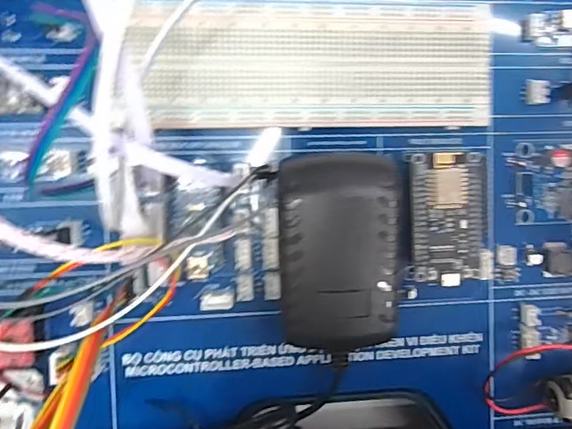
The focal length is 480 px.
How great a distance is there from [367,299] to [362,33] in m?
0.111

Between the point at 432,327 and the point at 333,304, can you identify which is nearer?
the point at 333,304

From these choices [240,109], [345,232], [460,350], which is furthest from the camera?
[460,350]

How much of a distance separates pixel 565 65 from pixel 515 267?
0.325ft

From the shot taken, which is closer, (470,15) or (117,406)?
(470,15)

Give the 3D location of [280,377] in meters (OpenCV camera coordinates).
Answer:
(-0.001, 0.076, 0.238)

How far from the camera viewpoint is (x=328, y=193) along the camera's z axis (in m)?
0.182

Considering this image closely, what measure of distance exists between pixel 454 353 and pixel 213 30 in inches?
7.23

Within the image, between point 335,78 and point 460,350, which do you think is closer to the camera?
point 335,78

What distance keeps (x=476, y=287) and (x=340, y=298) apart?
0.248 ft

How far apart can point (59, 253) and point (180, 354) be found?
0.343 ft

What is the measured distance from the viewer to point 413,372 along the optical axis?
0.229 m

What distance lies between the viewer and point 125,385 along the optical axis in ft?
0.771

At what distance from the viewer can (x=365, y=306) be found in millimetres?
190

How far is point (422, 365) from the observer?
0.751 feet

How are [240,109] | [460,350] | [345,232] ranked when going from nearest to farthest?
[345,232], [240,109], [460,350]

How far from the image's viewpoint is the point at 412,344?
22.7cm

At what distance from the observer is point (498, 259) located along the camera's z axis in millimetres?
218

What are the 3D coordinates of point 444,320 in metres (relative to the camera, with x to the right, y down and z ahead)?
(0.076, 0.050, 0.225)

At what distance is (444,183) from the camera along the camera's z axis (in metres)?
0.201

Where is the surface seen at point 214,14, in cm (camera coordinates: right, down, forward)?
(-3.0, -8.4, 19.9)

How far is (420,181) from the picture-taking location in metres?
0.203
